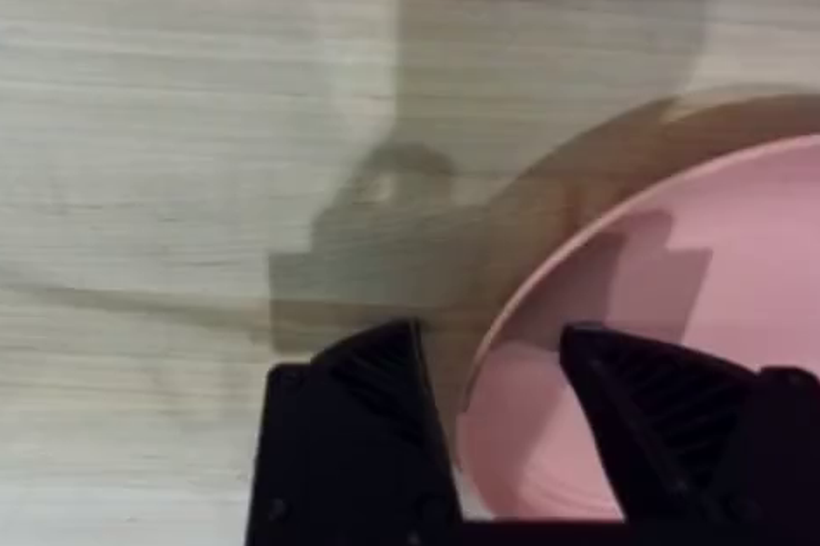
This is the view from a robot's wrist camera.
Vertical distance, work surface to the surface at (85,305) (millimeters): 0
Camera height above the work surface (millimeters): 174
